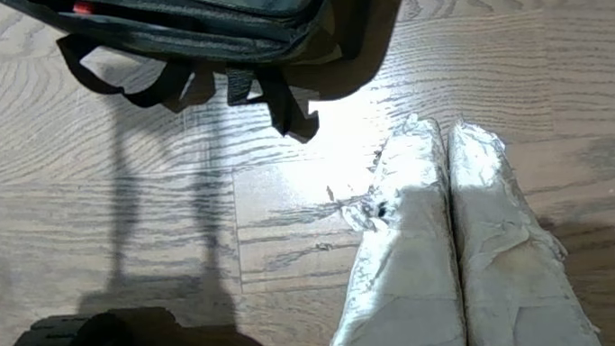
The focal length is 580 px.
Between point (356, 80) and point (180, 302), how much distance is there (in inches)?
11.40

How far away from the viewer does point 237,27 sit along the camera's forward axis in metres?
0.438

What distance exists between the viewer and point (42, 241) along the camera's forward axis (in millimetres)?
657

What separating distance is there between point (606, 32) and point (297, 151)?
1.076ft

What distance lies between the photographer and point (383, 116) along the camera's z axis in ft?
1.900

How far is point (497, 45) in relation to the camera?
55.5 centimetres

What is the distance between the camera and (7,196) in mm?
667

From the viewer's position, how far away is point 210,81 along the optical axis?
0.618 m

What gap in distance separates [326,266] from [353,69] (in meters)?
0.199

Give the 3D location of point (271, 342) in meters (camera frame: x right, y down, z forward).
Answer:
(-0.034, 0.172, 0.602)

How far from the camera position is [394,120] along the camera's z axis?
57.6 centimetres

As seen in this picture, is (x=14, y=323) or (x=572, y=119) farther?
(x=14, y=323)

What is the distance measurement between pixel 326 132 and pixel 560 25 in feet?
0.836

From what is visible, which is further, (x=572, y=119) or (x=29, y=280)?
(x=29, y=280)

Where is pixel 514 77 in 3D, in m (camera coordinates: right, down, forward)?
(0.204, -0.094, 0.551)

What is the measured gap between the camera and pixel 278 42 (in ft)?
1.449

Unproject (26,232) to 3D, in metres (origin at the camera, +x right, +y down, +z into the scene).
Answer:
(-0.292, 0.062, 0.662)

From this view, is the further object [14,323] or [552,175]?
[14,323]

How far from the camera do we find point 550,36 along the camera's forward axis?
0.544 metres

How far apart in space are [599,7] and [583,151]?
0.143m

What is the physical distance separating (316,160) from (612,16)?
326 millimetres
